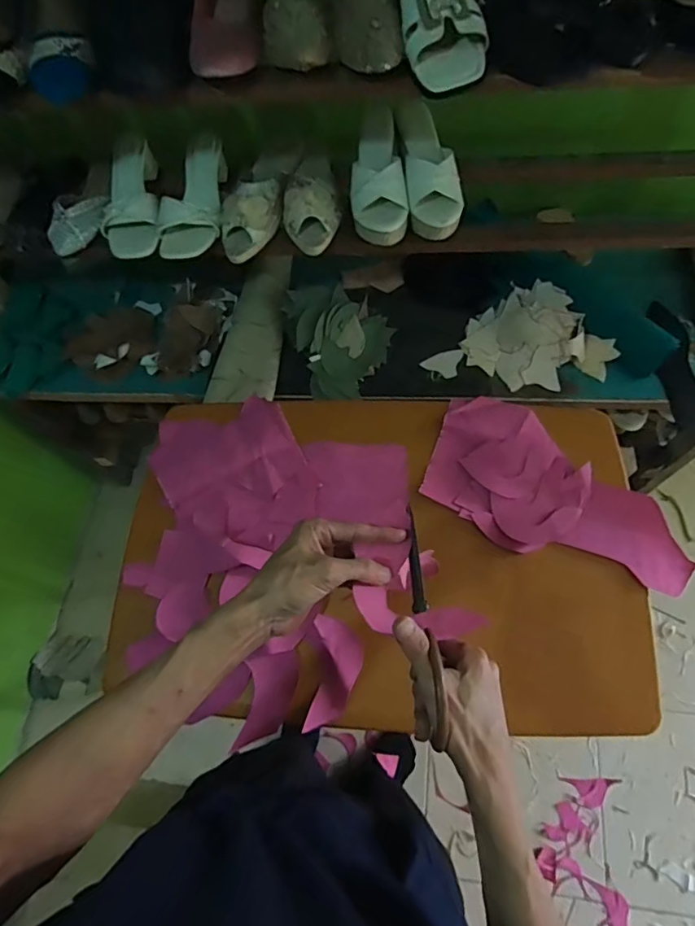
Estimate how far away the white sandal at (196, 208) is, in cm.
84.3
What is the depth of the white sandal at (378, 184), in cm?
79.9
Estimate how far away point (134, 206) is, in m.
0.829
